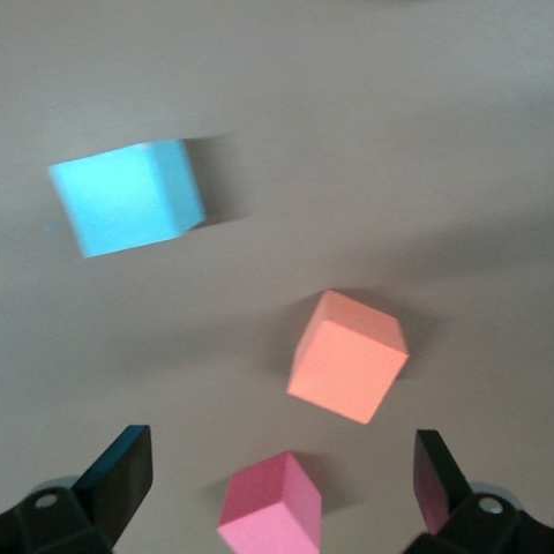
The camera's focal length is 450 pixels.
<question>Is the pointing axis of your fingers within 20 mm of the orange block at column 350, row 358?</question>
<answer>no</answer>
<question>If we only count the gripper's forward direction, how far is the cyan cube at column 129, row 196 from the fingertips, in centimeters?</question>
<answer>About 11.4 cm along the axis.</answer>
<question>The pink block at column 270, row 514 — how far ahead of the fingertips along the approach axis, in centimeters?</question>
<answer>About 16.7 cm, forward only.</answer>
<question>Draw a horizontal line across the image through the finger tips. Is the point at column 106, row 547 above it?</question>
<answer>No.</answer>
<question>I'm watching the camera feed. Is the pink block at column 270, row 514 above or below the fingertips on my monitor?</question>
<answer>The pink block at column 270, row 514 appears below the fingertips in the 2D image.</answer>
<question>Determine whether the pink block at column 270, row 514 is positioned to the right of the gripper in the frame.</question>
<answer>no</answer>
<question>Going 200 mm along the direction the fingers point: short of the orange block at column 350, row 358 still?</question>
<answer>no</answer>
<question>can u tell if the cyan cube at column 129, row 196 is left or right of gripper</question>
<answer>Left for the cyan cube at column 129, row 196.</answer>
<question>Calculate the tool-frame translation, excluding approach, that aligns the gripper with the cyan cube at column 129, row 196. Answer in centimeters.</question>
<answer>The gripper should go 9.9 cm to the left and 10.4 cm up.</answer>
